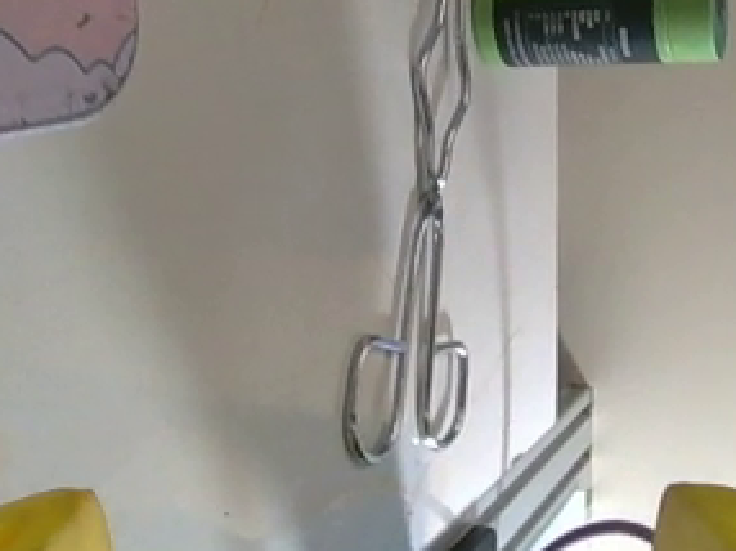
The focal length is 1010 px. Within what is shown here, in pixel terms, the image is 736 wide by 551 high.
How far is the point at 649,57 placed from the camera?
43.9 centimetres

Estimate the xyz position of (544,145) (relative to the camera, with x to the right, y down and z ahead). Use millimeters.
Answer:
(101, -75, 575)

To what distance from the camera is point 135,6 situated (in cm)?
14.1

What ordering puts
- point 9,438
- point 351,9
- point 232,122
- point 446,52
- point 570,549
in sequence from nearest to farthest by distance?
point 9,438 < point 232,122 < point 351,9 < point 446,52 < point 570,549

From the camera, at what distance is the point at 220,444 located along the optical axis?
30.4cm

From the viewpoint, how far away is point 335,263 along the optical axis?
14.18 inches

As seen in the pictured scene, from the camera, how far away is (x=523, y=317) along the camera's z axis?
1.825 ft

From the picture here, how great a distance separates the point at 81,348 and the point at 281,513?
11.6cm

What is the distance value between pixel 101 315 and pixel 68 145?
4.4 centimetres

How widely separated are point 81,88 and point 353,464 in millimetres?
270

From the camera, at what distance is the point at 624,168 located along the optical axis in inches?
25.99

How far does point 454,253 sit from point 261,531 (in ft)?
0.571

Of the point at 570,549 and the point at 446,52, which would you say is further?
the point at 570,549

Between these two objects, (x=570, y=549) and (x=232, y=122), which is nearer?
(x=232, y=122)

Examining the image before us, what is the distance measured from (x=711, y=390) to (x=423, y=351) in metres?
0.310

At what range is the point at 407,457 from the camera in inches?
16.83

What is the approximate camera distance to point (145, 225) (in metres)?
0.264

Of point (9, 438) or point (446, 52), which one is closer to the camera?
point (9, 438)

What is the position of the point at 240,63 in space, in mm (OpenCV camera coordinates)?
(-38, -64, 297)

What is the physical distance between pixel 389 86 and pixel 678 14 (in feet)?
0.438

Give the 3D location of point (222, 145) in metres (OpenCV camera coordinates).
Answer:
(-0.042, -0.038, 0.293)

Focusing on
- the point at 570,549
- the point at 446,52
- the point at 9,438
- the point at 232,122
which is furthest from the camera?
the point at 570,549

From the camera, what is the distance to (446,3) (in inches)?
16.79
